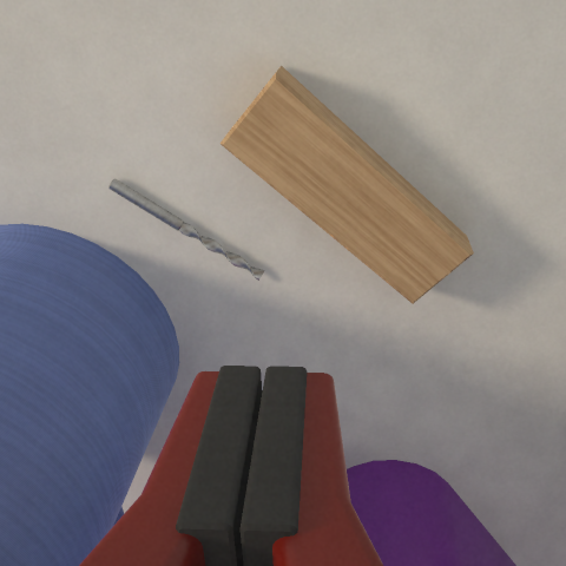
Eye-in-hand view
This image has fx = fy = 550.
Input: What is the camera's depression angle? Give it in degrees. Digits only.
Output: 59
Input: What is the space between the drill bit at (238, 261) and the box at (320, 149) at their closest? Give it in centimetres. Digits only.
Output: 2.7
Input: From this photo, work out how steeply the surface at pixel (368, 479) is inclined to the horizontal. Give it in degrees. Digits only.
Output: 90
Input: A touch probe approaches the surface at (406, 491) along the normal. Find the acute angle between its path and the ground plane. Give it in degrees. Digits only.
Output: 0
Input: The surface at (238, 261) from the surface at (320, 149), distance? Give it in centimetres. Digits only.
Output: 4.6
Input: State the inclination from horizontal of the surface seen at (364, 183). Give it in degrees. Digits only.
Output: 0
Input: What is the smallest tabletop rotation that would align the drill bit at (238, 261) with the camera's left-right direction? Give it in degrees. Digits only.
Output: 33
